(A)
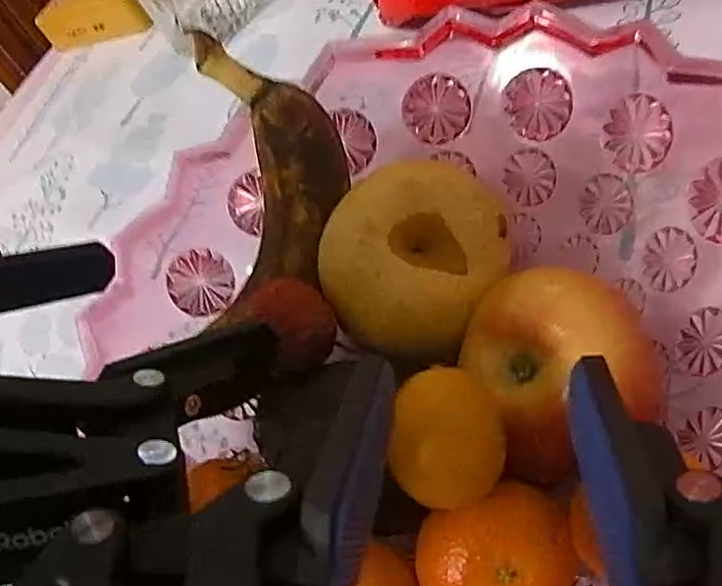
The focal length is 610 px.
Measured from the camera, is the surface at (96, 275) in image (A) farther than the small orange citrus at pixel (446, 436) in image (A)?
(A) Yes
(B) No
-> A
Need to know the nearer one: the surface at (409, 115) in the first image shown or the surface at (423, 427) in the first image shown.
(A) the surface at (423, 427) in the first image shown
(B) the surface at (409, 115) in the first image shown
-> A
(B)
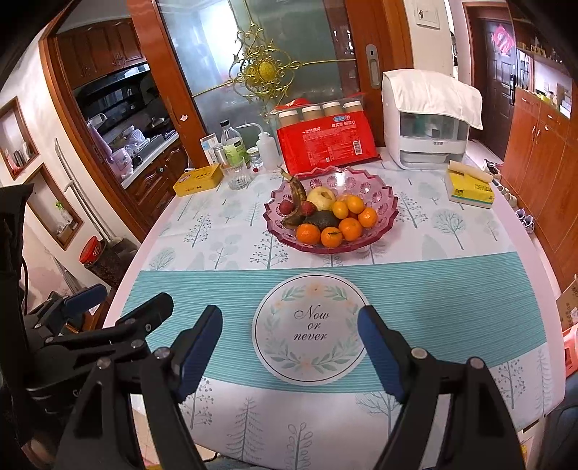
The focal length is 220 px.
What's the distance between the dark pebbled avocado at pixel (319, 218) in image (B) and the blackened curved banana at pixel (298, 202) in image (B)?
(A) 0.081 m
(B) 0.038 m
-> A
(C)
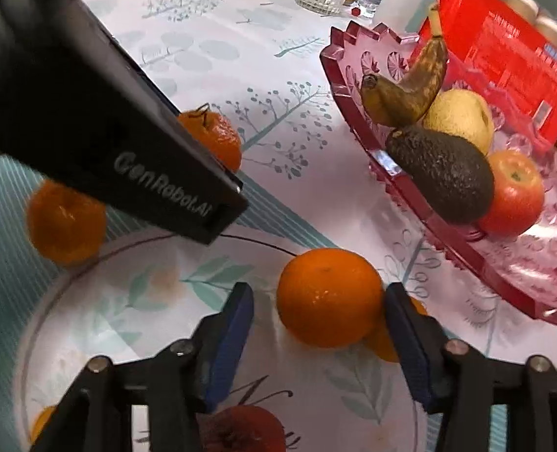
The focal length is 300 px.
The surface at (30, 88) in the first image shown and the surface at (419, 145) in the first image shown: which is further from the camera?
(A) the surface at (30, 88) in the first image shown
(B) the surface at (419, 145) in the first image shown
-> A
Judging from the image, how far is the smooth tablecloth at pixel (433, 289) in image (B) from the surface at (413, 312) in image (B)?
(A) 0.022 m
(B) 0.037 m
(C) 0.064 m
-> C
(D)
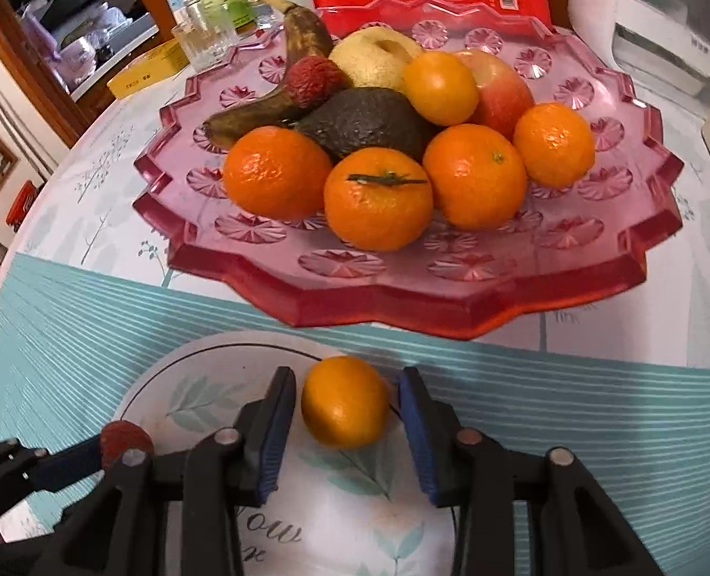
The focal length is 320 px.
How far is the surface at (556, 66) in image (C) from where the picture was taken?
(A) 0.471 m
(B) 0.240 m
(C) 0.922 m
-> B
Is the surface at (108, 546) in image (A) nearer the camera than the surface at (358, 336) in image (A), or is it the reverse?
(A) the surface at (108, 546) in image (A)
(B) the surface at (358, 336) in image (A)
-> A
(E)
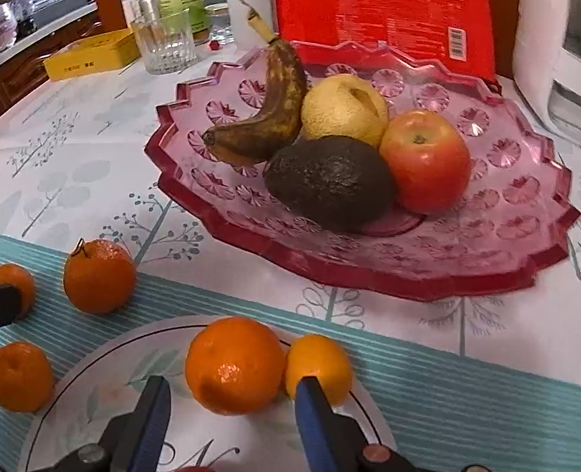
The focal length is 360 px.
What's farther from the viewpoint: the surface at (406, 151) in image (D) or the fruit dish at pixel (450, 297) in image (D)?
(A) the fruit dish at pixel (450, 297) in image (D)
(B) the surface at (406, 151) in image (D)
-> B
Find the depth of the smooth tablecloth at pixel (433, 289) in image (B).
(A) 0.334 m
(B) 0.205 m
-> A
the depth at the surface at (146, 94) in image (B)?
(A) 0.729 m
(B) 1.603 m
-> B
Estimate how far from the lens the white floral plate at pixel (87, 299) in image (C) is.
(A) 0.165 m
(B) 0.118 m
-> B
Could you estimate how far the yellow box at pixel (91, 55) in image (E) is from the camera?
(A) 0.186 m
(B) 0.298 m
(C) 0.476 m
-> C
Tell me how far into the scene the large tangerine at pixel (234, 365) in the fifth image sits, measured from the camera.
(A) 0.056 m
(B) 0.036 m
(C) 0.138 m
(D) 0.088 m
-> C
